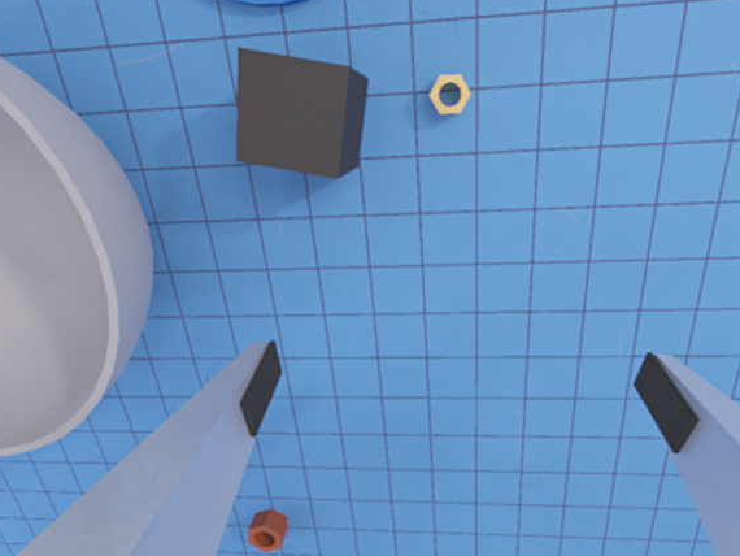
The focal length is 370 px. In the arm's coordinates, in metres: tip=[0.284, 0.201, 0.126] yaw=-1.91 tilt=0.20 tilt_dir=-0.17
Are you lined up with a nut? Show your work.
Nut: pixel (458, 85)
Where the gripper would land: (448, 260)
Error right in the picture ~ 0.001 m
Error up in the picture ~ 0.070 m
Picture right, in the arm's axes = (cos(yaw), sin(yaw)) = (cos(-1.91), sin(-1.91)) = (-0.333, -0.943)
Picture up, in the arm's axes = (-sin(yaw), cos(yaw)) = (0.943, -0.333)
Move = error right * picture right + error up * picture up = 0.001 * (-0.333, -0.943) + 0.070 * (0.943, -0.333) = (0.066, -0.024) m
Target = tip + move = (0.284, 0.201) + (0.066, -0.024) = (0.350, 0.177) m
Distance to move = sqrt(0.066**2 + (-0.024)**2) = 0.070 m
Lined up (within 0.02 m)? 0.070 >= 0.02, so no
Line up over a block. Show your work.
Block: pixel (299, 113)
Where the gripper would land: (448, 260)
Error right in the picture ~ -0.049 m
Error up in the picture ~ 0.059 m
Picture right, in the arm's axes = (cos(yaw), sin(yaw)) = (cos(-1.91), sin(-1.91)) = (-0.333, -0.943)
Picture up, in the arm's axes = (-sin(yaw), cos(yaw)) = (0.943, -0.333)
Move = error right * picture right + error up * picture up = -0.049 * (-0.333, -0.943) + 0.059 * (0.943, -0.333) = (0.072, 0.027) m
Target = tip + move = (0.284, 0.201) + (0.072, 0.027) = (0.356, 0.228) m
Distance to move = sqrt(0.072**2 + 0.027**2) = 0.077 m
Lined up before moving (within 0.02 m)? 0.077 >= 0.02, so no
